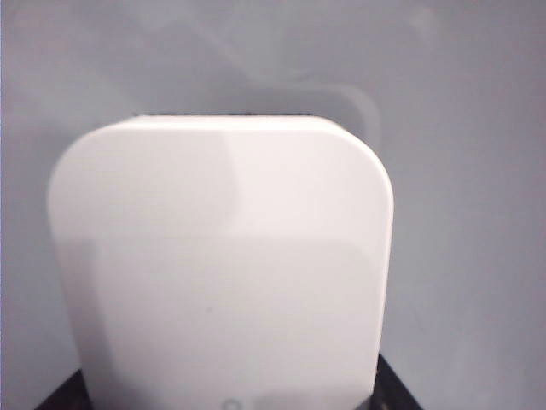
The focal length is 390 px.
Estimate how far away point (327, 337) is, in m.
0.083
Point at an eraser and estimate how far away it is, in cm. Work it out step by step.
Pixel: (223, 256)
Edges: (60, 262), (388, 262)
Size in the image = 388 − 60 = 328 px
Real size ≈ 6.4 cm
Distance from the camera = focal length × real size / size in the image = 390 × 6.4 / 328 = 7.6 cm
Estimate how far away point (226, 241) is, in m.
0.075
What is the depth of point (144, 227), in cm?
7.3
